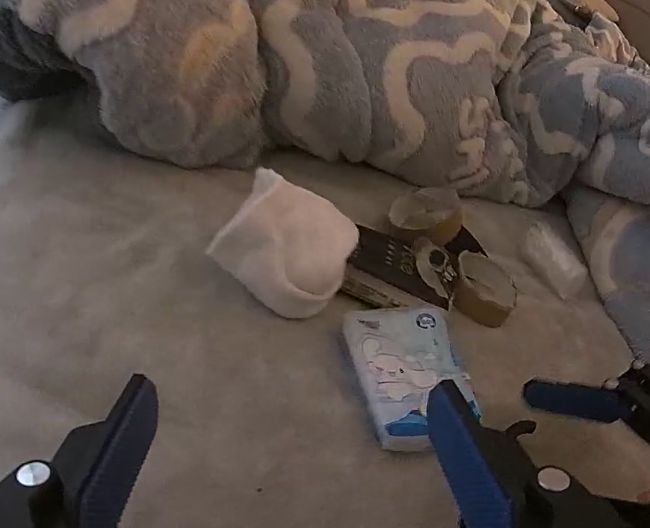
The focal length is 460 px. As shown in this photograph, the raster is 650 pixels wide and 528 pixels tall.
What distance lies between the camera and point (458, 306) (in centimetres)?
27.5

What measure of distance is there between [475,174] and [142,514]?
34.4cm

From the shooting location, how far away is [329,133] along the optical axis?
11.93 inches

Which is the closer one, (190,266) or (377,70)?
(190,266)

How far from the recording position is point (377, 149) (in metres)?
0.322

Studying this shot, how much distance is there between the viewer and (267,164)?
0.325 meters

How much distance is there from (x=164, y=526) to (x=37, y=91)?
0.301 meters

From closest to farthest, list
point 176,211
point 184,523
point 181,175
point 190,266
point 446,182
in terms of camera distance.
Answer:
point 184,523 < point 190,266 < point 176,211 < point 181,175 < point 446,182

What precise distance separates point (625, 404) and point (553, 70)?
33.8 centimetres

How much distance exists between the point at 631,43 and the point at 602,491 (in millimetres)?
1788

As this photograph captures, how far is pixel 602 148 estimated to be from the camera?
35.6 centimetres

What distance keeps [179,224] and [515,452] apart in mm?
210

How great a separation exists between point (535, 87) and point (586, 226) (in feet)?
0.471

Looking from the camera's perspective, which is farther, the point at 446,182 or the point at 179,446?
the point at 446,182

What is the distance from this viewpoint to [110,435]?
83 millimetres

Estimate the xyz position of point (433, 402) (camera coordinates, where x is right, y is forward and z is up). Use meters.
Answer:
(0.028, 0.113, -0.036)

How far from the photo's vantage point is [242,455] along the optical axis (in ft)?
0.542

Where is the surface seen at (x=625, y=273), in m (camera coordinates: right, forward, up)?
(0.261, 0.335, -0.008)

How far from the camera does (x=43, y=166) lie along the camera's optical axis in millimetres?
240

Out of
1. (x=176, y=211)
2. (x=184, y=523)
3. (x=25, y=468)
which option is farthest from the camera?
(x=176, y=211)

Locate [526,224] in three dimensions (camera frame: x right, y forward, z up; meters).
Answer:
(0.188, 0.399, 0.037)

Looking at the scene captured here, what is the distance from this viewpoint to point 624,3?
1.311m

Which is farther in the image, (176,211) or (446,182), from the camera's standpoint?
(446,182)
